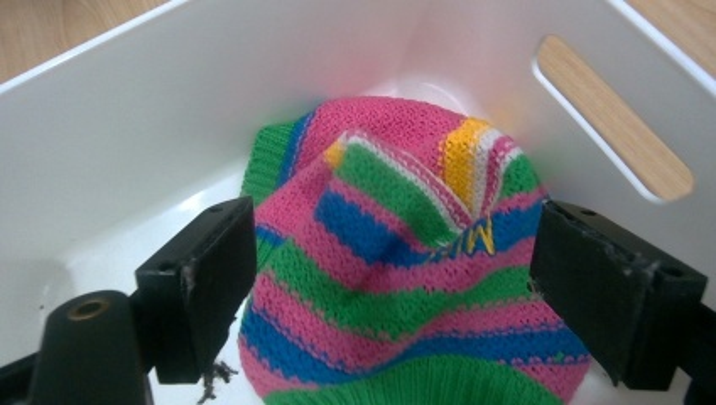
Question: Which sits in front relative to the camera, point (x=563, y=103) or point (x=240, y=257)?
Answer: Looks like point (x=240, y=257).

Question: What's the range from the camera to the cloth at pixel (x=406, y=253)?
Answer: Looks like 149 mm.

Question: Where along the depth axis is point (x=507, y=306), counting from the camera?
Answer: I'd say 149 mm.

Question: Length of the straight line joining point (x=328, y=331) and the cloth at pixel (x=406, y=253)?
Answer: ~43 mm

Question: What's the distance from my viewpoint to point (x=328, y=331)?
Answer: 137 mm or so.

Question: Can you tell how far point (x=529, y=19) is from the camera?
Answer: I'd estimate 133 mm.

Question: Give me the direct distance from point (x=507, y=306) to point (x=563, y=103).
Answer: Somewhere around 83 mm.

